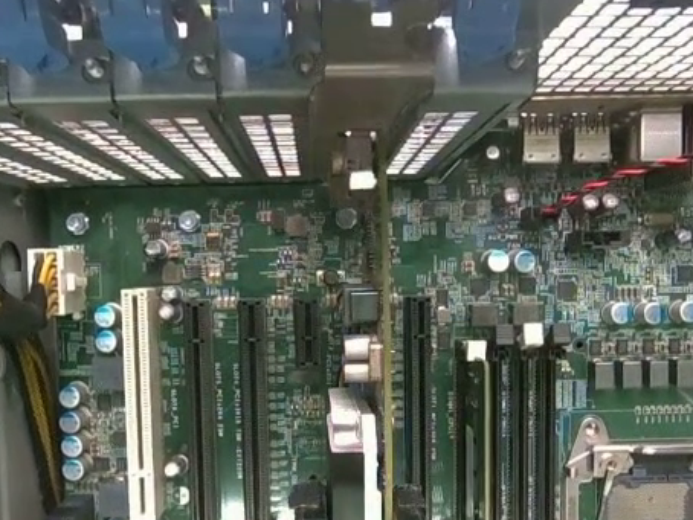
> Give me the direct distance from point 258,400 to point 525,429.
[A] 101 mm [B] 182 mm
[A]
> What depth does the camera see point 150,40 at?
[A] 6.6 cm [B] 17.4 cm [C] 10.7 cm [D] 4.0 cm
[C]
